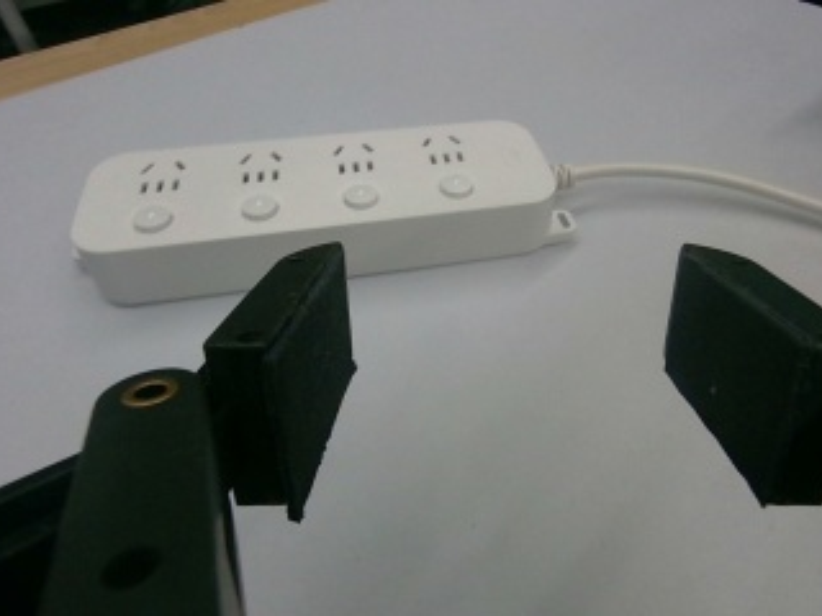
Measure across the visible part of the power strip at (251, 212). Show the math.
Real span ≈ 20.2 cm
Edges: (72, 235), (554, 175)
Apparent span = √((554 − 72)² + (235 − 175)²) = 486 px
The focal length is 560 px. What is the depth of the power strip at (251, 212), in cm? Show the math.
Depth = focal length × real span ÷ apparent span = 560 × 20.2 ÷ 486 = 23.3 cm
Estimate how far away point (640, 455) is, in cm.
20.1
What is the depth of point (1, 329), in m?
0.228
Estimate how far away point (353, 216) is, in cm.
23.4
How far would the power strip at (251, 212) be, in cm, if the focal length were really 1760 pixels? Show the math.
Depth = focal length × real span ÷ apparent span = 1760 × 20.2 ÷ 486 = 73.2 cm
